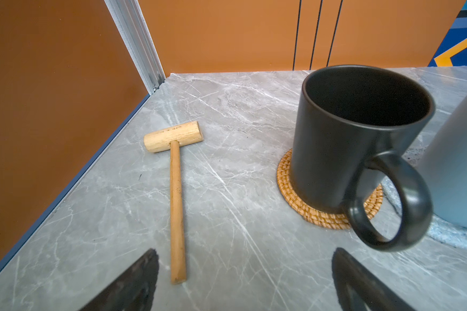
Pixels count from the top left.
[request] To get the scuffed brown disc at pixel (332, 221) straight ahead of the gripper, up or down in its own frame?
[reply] Down.
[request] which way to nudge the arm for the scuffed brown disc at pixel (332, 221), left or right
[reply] Right.
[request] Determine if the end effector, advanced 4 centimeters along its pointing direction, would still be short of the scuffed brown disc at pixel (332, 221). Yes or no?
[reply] yes
